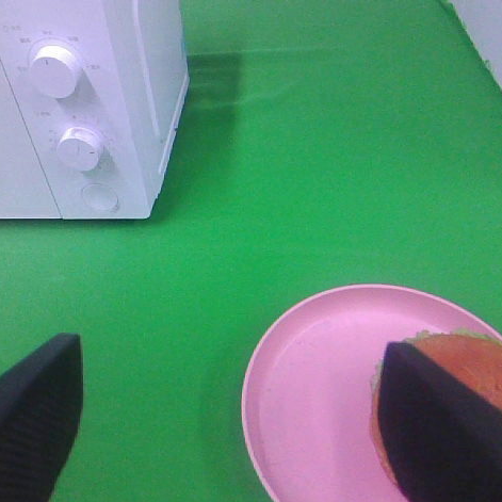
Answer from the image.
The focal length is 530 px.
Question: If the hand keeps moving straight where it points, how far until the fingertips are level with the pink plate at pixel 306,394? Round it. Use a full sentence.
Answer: Depth-wise, along the approach, the pink plate at pixel 306,394 lies in front of the fingers by 9 inches.

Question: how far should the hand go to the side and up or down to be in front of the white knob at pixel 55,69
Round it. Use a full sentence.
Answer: For a straight-on approach to the white knob at pixel 55,69, shift the end effector 5 inches left and 2 inches up.

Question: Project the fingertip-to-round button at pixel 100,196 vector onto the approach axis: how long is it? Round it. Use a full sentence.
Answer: For the fingertips to be even with the round button at pixel 100,196, the arm must advance 16 inches.

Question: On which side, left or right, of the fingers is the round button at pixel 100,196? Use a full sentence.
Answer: The side of the gripper that the round button at pixel 100,196 is on is the left.

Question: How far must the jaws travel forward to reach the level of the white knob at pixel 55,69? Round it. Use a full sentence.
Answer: The fingertips would draw level with the white knob at pixel 55,69 after a forward move of 13 inches.

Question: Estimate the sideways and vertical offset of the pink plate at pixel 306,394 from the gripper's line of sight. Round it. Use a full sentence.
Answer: Relative to where the gripper currently aims, the pink plate at pixel 306,394 lies 2 inches right and 7 inches down.

